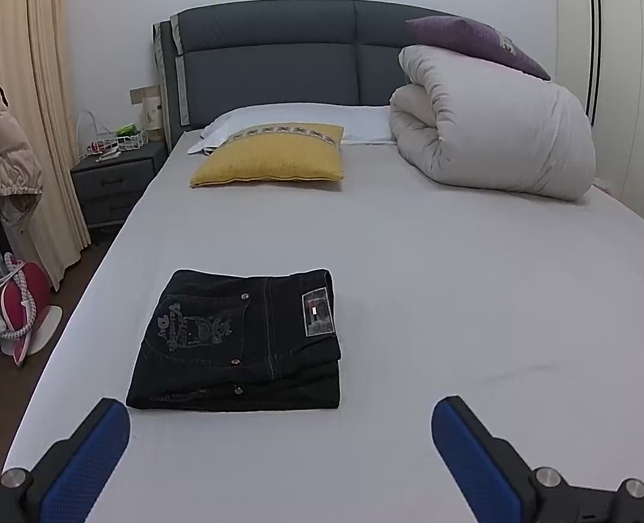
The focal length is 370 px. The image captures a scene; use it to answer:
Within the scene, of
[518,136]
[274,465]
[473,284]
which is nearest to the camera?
[274,465]

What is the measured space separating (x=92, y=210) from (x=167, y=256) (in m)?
1.863

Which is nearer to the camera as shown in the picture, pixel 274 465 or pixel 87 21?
pixel 274 465

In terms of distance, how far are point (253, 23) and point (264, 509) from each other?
2.361 meters

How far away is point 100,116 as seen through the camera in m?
2.090

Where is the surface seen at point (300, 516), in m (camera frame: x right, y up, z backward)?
(-0.014, -0.228, -0.276)

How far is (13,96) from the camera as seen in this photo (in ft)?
4.347

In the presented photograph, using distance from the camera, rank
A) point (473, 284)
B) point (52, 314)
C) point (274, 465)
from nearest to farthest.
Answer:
1. point (274, 465)
2. point (473, 284)
3. point (52, 314)

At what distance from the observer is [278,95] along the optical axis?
2.102 m

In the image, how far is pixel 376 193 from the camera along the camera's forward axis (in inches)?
40.46

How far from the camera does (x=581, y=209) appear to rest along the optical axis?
1.028 m

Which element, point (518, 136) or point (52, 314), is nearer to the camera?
point (518, 136)

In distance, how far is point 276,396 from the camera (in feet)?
1.275

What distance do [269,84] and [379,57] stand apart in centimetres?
70.6

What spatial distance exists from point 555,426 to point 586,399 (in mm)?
81

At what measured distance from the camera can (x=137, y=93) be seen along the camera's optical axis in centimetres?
207.3

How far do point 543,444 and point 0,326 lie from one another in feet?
6.967

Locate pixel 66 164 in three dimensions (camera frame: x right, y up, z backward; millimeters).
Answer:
(-1642, 675, -1940)

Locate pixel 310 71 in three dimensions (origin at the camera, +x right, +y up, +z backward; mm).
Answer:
(-46, 1172, -2061)

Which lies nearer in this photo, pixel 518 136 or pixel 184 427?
pixel 184 427

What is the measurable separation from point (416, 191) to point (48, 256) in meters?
2.063

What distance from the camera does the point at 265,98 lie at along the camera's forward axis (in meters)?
2.103

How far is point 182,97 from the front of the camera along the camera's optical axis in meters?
2.044
